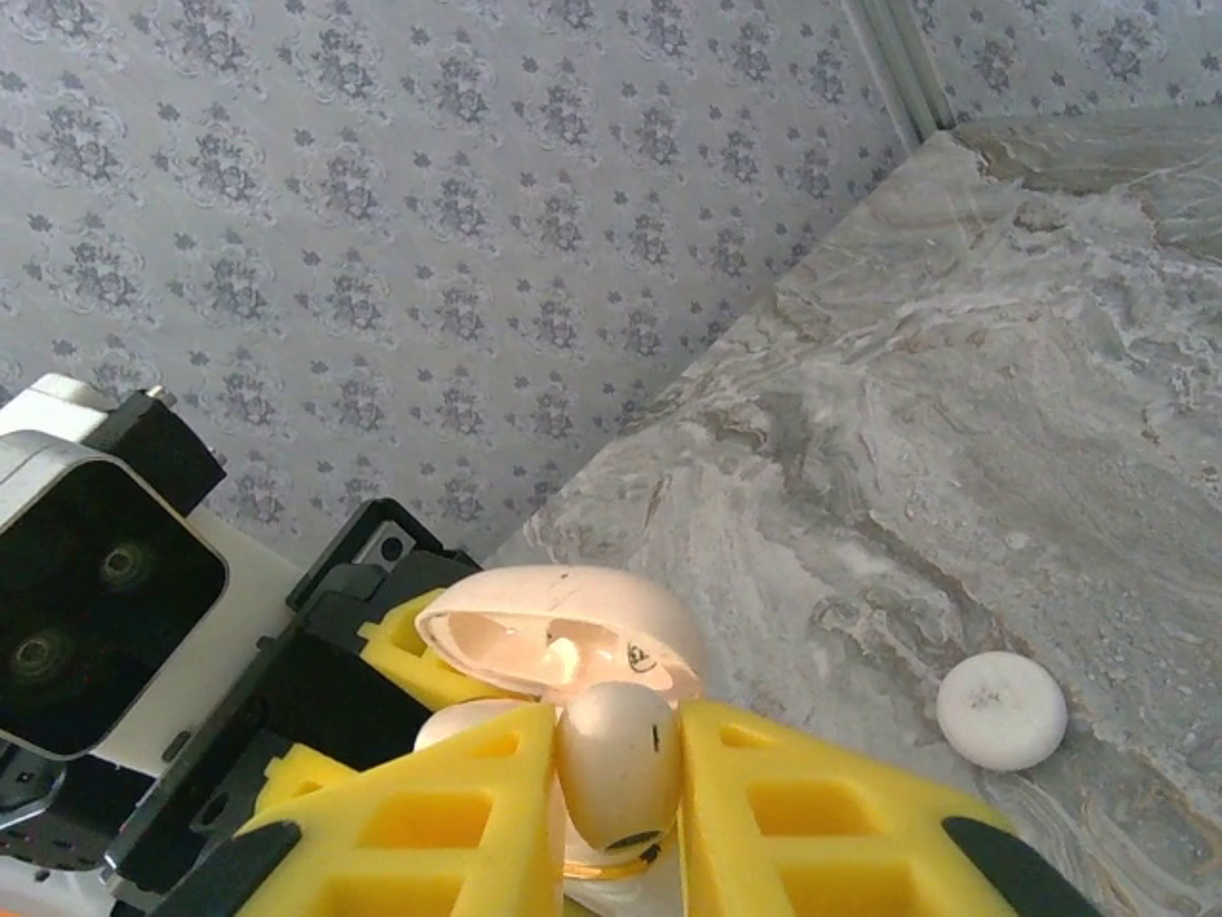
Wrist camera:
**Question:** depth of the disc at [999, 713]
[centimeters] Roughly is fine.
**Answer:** 30 cm

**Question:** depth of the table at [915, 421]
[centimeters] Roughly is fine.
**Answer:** 47 cm

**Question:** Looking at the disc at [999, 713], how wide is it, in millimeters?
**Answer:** 49 mm

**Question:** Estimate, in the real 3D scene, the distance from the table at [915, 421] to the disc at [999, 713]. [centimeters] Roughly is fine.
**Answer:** 21 cm

